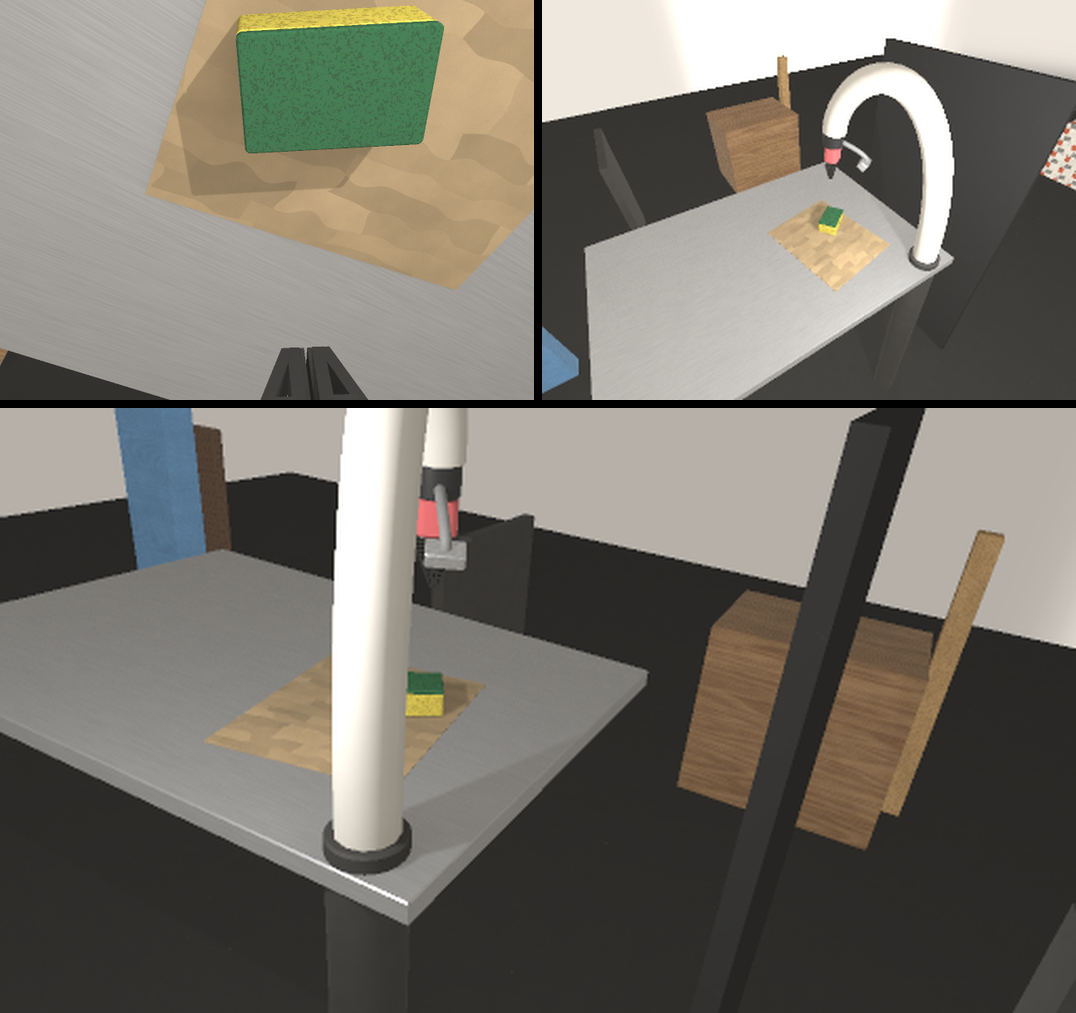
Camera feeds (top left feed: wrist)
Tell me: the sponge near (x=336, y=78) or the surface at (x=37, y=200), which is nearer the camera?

The sponge near (x=336, y=78).

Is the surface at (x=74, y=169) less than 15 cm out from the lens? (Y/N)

N.

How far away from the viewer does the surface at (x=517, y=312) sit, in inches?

14.4 in.

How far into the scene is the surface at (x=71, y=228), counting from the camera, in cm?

29.9 cm.

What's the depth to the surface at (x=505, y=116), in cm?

25.8 cm.

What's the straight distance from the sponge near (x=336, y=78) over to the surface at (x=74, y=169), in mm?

176 mm.

